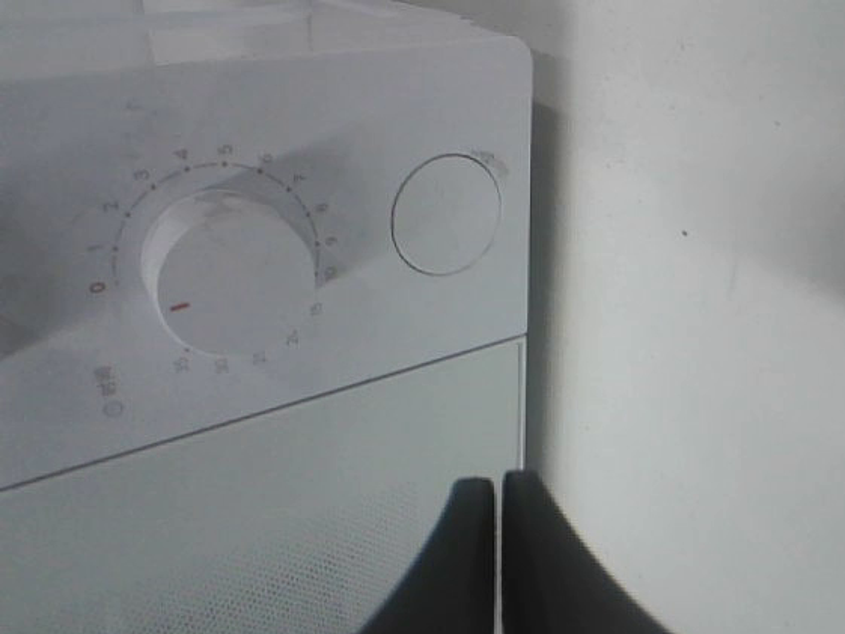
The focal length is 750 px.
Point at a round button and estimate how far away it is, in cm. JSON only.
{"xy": [446, 211], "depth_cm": 20.8}
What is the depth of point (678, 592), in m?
0.211
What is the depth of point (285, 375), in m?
0.208
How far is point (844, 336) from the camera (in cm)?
14.8
